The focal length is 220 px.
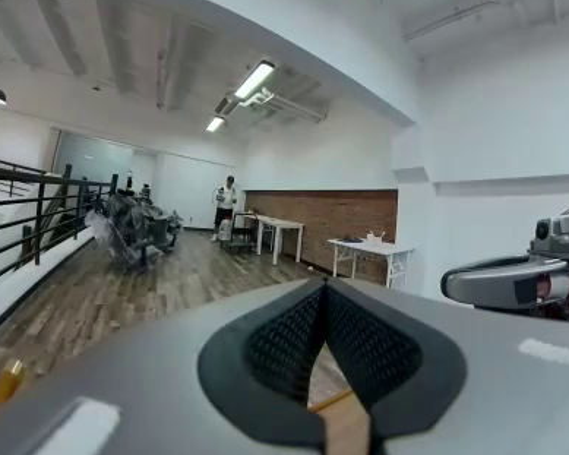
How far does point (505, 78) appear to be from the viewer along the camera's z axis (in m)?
1.141

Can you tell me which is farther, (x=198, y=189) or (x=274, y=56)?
(x=198, y=189)

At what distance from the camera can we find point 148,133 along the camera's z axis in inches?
197.35

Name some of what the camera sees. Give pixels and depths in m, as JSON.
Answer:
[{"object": "brick wall", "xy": [319, 208], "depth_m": 3.855}]

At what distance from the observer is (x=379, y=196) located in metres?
2.791

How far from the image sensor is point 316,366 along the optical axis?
58.75 inches

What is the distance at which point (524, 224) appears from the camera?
1.323 metres

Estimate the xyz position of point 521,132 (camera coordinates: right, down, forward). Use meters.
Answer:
(2.098, -0.721, 1.154)

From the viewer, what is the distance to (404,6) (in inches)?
52.56

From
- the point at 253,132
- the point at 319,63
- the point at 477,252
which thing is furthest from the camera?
the point at 253,132

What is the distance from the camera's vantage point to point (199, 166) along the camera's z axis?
576.7 cm

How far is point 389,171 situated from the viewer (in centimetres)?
255.9

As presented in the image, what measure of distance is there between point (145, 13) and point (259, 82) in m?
2.064

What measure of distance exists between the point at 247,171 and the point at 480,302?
21.283 feet

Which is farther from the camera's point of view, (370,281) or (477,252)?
(370,281)

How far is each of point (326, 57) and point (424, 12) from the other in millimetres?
1583

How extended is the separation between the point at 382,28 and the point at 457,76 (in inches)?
39.79

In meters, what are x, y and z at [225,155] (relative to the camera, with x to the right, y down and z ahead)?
(-1.694, -1.958, 5.977)
